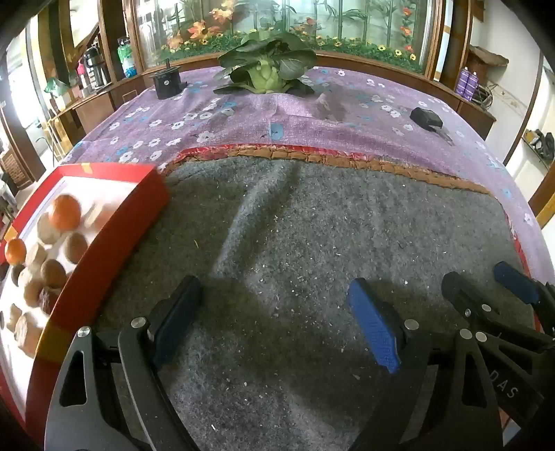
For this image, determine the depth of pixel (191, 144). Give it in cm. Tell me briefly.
Roughly 22 cm from the viewpoint.
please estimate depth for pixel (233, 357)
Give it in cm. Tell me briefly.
About 9 cm.
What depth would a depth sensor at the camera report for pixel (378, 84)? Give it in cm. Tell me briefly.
Close to 41 cm.
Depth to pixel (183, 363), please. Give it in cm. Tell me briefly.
Looks like 9 cm.
